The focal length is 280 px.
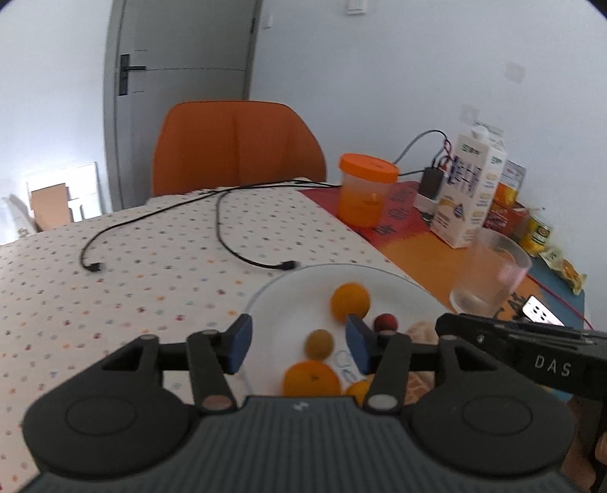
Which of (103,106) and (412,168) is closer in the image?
(412,168)

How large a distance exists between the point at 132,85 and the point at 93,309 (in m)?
1.45

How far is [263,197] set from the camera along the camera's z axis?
50.5 centimetres

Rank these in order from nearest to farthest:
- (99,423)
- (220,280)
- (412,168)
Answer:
1. (99,423)
2. (220,280)
3. (412,168)

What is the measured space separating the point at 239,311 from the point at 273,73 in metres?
1.45

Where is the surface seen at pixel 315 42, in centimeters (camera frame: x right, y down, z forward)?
(6.9, -93.5, 99.9)

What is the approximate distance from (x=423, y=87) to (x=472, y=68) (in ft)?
0.61

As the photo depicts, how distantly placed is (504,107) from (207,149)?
795mm

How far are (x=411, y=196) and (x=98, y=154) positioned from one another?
5.066 ft

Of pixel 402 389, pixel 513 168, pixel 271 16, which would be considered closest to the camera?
pixel 402 389

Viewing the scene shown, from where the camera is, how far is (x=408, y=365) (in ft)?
0.25

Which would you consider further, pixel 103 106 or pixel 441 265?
pixel 103 106

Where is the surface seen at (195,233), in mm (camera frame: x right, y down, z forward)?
(-148, -27, 380)

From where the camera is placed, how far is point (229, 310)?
27.2 cm

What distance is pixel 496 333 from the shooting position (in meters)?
0.13

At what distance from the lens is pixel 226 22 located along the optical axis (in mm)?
1183

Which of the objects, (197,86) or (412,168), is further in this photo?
(197,86)

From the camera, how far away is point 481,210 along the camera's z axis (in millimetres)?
426

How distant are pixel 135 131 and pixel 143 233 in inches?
51.05

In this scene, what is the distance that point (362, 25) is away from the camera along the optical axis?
31.08 inches

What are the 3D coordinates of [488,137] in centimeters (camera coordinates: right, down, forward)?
(31.3, -19.2, 36.1)

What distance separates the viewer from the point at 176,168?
22.45 inches

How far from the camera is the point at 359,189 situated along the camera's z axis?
43.8 cm
